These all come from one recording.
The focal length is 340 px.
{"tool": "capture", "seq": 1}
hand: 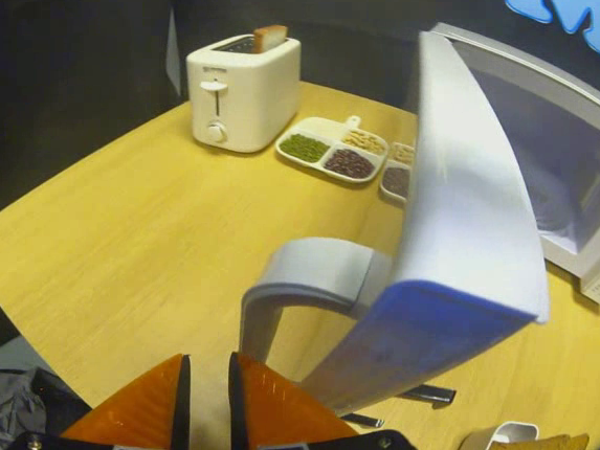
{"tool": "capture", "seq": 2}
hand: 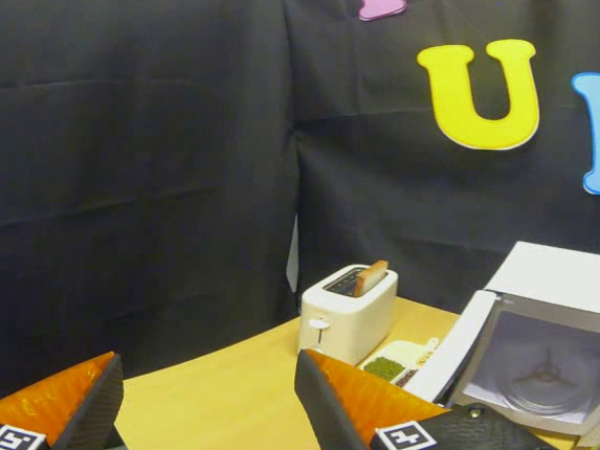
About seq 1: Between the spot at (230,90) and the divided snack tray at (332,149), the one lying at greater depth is the divided snack tray at (332,149).
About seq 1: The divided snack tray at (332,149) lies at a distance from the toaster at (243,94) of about 0.17 m.
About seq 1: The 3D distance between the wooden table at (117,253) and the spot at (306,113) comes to 0.47 m.
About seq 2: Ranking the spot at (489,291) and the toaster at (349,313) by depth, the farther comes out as the toaster at (349,313).
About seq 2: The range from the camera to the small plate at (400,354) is 0.63 m.
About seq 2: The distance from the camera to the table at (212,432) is 0.43 m.
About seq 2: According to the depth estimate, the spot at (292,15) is 1.10 m from the camera.
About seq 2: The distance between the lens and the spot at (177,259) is 0.90 m.
